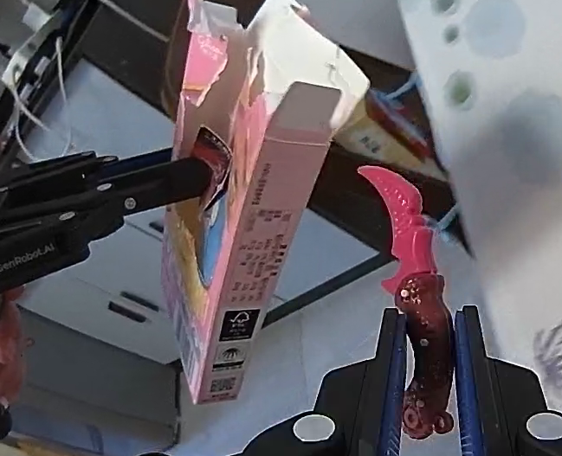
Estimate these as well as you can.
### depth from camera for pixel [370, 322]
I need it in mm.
1291mm

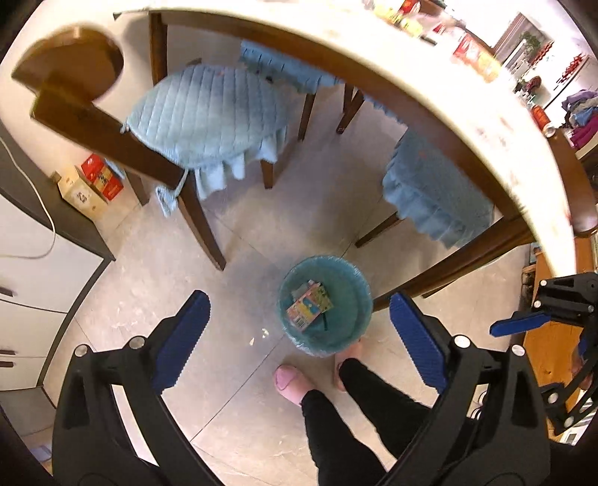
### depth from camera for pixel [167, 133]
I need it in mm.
438mm

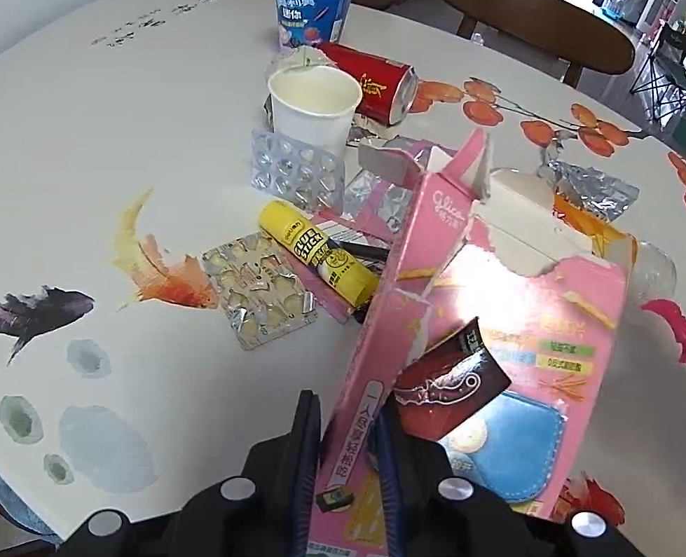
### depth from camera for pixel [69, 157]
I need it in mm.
359mm

